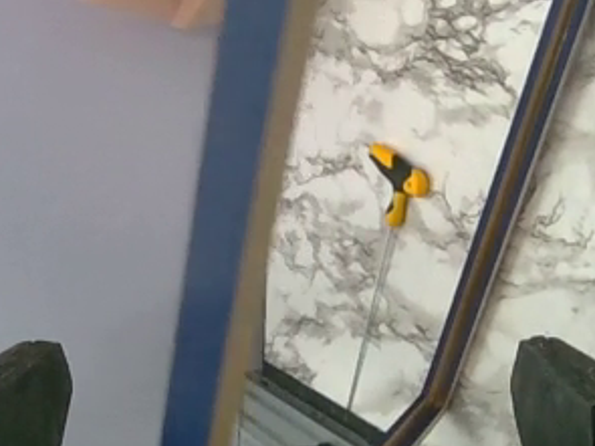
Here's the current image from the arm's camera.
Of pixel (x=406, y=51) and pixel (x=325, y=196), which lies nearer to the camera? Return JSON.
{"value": "pixel (x=406, y=51)"}

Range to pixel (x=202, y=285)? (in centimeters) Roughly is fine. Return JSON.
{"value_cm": 24}

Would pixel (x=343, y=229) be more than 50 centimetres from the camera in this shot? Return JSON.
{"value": true}

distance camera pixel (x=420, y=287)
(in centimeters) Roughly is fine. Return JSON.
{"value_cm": 63}

